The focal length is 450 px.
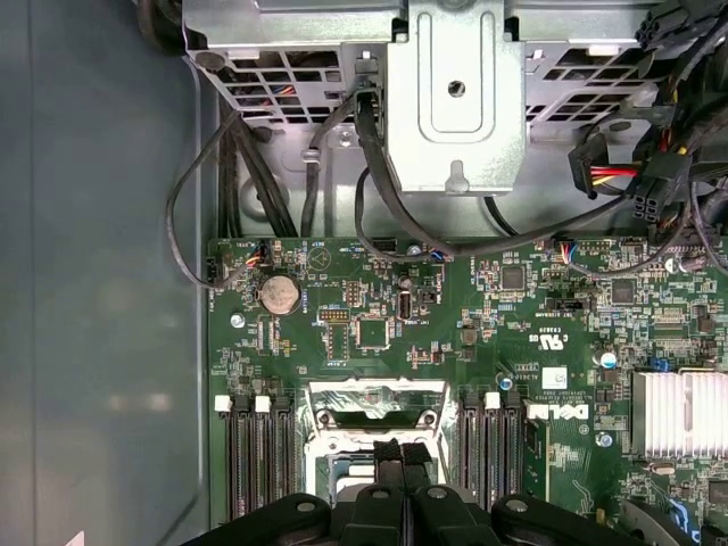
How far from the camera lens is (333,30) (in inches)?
6.26

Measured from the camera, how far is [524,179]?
0.250m

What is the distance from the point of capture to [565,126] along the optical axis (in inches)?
9.76

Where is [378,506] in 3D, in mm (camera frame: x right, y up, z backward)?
(3, -52, -102)

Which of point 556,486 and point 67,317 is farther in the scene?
point 556,486

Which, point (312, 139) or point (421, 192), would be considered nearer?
point (421, 192)

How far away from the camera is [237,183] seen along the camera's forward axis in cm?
25.7

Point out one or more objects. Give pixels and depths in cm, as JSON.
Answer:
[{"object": "coin battery", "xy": [281, 294], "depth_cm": 23.4}, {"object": "metal drive cage", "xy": [455, 102], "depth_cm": 15.6}, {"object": "finned heat sink", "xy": [679, 411], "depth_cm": 22.7}]

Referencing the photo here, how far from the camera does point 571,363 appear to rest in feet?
0.778

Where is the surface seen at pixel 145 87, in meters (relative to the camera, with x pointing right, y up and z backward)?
(-0.090, 0.079, -0.182)

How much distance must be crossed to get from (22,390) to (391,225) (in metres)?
0.181

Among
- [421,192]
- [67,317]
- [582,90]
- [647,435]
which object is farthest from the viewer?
[647,435]

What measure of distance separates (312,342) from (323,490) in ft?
0.255

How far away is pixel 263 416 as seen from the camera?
0.229 m

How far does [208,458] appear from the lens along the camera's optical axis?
0.241 m

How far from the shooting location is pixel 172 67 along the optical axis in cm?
20.6

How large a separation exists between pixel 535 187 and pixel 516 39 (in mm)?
106
